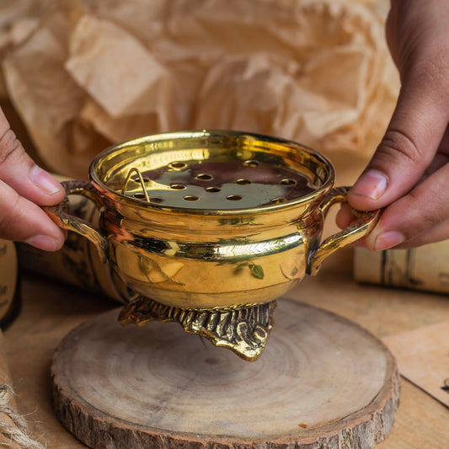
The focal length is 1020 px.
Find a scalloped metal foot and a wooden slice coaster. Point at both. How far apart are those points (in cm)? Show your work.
Scalloped metal foot: at (211, 323), depth ≈ 43.0 cm
Wooden slice coaster: at (226, 387), depth ≈ 44.1 cm
Gap in the image plane ≈ 2.9 cm
Depth gap = 44.1 - 43.0 = 1.1 cm
Straight-line distance = √(gap in the image plane² + depth gap²) = √(2.9² + 1.1²) = 3.1 cm
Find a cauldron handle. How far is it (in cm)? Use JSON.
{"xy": [344, 234], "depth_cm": 42.5}
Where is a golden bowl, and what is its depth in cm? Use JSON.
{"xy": [211, 221], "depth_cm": 39.1}
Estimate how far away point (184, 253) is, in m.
0.41
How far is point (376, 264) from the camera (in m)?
0.56
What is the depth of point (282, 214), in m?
0.40
